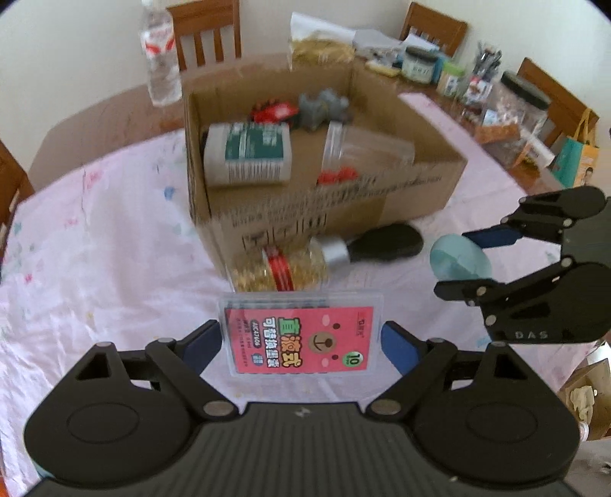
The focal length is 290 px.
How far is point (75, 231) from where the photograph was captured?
0.261 metres

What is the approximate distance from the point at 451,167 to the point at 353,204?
0.104 m

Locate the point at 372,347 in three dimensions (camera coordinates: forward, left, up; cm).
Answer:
(13.9, -3.6, -4.7)

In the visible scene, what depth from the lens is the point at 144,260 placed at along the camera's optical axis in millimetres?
246

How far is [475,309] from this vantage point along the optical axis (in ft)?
0.769

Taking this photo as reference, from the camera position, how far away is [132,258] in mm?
246

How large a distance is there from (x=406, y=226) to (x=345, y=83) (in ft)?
0.848

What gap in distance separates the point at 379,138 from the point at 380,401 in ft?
0.839

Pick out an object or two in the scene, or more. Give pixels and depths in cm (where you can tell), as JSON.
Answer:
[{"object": "open cardboard box", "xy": [420, 192], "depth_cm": 24.0}, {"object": "pink flowered cloth", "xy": [115, 249], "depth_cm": 25.0}, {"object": "water bottle", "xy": [160, 57]}, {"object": "pink label", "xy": [298, 346], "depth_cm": 13.8}, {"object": "red toy", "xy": [274, 111], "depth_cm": 31.9}, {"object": "grey toy", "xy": [323, 108], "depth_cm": 31.9}]

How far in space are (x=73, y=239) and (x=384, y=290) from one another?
13.59 inches

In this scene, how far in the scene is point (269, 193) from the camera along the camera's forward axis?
28.1 centimetres

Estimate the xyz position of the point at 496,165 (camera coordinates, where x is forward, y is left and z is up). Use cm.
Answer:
(36.0, -30.9, 14.6)

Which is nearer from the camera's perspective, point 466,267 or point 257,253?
point 466,267

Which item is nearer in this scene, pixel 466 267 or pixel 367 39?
pixel 466 267

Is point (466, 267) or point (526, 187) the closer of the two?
point (466, 267)

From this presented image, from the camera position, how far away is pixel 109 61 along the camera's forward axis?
0.755 metres

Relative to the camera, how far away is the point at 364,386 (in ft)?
0.653

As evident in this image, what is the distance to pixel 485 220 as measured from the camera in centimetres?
29.5
